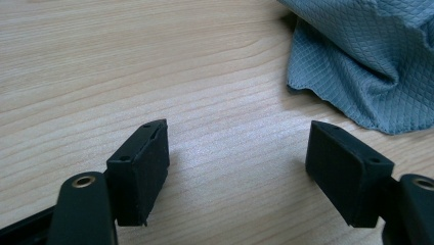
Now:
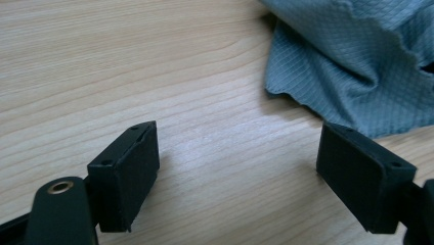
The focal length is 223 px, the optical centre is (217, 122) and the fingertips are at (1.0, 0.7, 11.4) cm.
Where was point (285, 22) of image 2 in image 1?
[306, 22]
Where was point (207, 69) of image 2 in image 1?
[229, 66]
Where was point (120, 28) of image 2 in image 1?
[145, 26]
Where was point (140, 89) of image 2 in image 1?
[166, 83]
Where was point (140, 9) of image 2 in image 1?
[165, 9]
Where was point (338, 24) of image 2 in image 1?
[361, 22]
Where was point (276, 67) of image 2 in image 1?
[298, 65]
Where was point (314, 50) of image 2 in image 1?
[335, 48]
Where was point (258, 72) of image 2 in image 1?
[279, 70]
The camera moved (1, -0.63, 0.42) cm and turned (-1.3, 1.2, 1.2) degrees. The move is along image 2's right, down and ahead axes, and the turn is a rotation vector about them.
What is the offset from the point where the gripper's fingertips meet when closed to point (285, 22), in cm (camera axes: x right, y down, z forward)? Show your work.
Match in image 1: (306, 22)
Lens distortion: small
Corrected for the turn = (306, 22) rotated by (1.3, -1.2, -1.2) degrees = (299, 15)
Shift in x = 299 - 285 = 14 px
Pixels from centre = 299 - 217 = 82 px
Depth = (focal length * move right - pixels from centre * move ahead) / shift = (223 * 1 - 82 * 0.42) / 14 = (223 - 34.44) / 14 = 188.56 / 14 = 13.5 cm
Right of the camera = (x - centre x) * depth / focal length = (285 - 217) * 13.5 / 223 = 4.1 cm
Down from the camera = (y - centre y) * depth / focal length = (22 - 122) * 13.5 / 223 = -6.1 cm
Offset = (right, down, depth) - fingertips = (4.1, -6.1, 13.5) - (1.0, 0.7, 11.4) = (3.1, -6.8, 2.1) cm
Between the fingers? no
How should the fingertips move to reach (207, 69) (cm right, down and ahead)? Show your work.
Match in image 1: (229, 66)
Lens distortion: small
Corrected for the turn = (229, 66) rotated by (1.3, -1.2, -1.2) degrees = (223, 60)
Shift in x = 223 - 207 = 16 px
Pixels from centre = 223 - 217 = 6 px
Depth = (focal length * move right - pixels from centre * move ahead) / shift = (223 * 1 - 6 * 0.42) / 16 = (223 - 2.52) / 16 = 220.48 / 16 = 13.8 cm
Right of the camera = (x - centre x) * depth / focal length = (207 - 217) * 13.8 / 223 = -0.6 cm
Down from the camera = (y - centre y) * depth / focal length = (69 - 122) * 13.8 / 223 = -3.3 cm
Offset = (right, down, depth) - fingertips = (-0.6, -3.3, 13.8) - (1.0, 0.7, 11.4) = (-1.6, -4.0, 2.4) cm
Between the fingers? no
